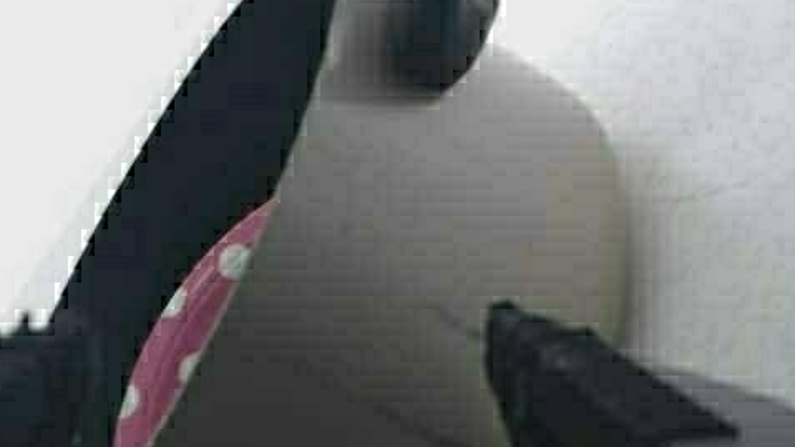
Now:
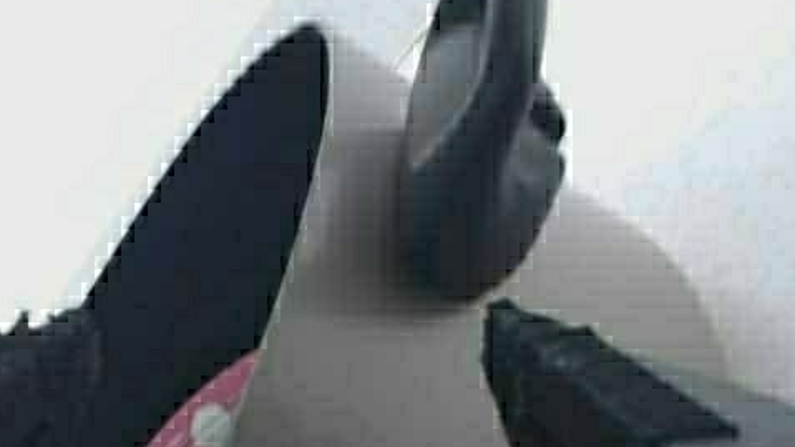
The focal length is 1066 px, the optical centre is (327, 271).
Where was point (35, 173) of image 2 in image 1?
[34, 136]
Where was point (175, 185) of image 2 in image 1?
[201, 78]
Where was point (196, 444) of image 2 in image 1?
[223, 273]
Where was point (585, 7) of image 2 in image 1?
out of view
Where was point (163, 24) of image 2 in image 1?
out of view
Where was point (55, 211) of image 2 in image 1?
[52, 172]
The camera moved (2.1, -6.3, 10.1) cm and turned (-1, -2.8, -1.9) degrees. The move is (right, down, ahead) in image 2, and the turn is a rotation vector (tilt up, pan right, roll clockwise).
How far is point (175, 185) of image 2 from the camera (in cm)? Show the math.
Same point in image 1: (201, 78)
Lens distortion: small
Without the rotation = (201, 78) rotated by (1, 2.8, 1.9) degrees = (260, 56)
Disparity in y = 56 - 185 = -129 px
Pixels from centre = 56 - 271 = -215 px
Depth = (focal length * move down - pixels from centre * move ahead) / disparity = (1066 * (-6.3) - (-215) * 10.1) / (-129) = (-6715.8 - (-2171.5)) / (-129) = -4544.3 / (-129) = 35.2 cm
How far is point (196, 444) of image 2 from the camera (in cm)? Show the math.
Same point in image 1: (223, 273)
Lens distortion: small
Without the rotation = (223, 273) rotated by (1, 2.8, 1.9) degrees = (276, 252)
Disparity in y = 252 - 444 = -192 px
Pixels from centre = 252 - 271 = -19 px
Depth = (focal length * move down - pixels from centre * move ahead) / disparity = (1066 * (-6.3) - (-19) * 10.1) / (-192) = (-6715.8 - (-191.9)) / (-192) = -6523.9 / (-192) = 34.0 cm
